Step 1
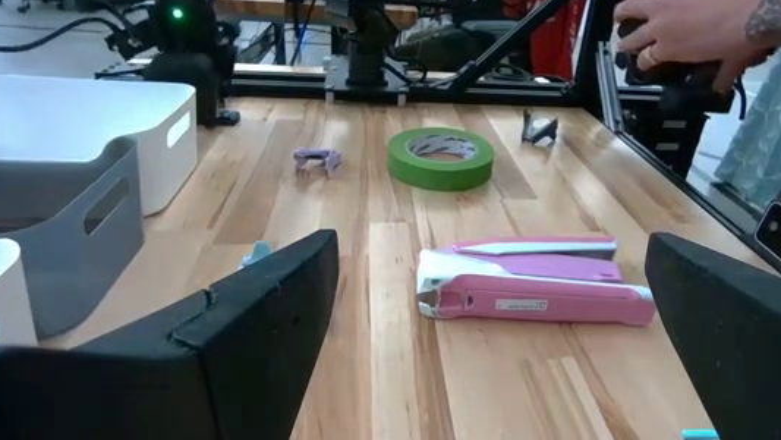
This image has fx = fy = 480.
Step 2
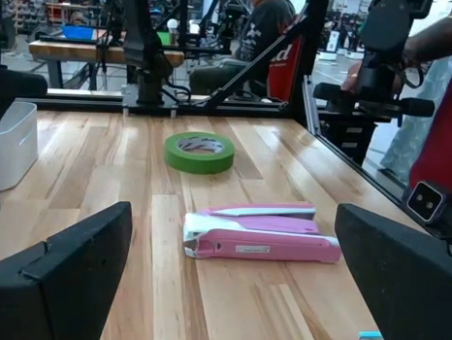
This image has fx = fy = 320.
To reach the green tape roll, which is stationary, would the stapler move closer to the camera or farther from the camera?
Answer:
farther
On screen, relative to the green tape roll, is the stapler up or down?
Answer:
down
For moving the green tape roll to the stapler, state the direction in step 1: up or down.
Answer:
down
